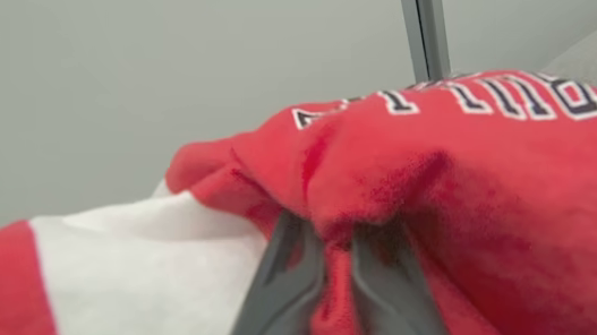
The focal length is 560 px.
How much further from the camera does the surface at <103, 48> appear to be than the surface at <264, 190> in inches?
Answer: It's 19.0 inches farther away.
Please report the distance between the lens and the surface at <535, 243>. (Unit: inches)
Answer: Its depth is about 3.4 inches.
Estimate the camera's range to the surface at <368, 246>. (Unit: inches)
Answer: I'd estimate 3.4 inches.
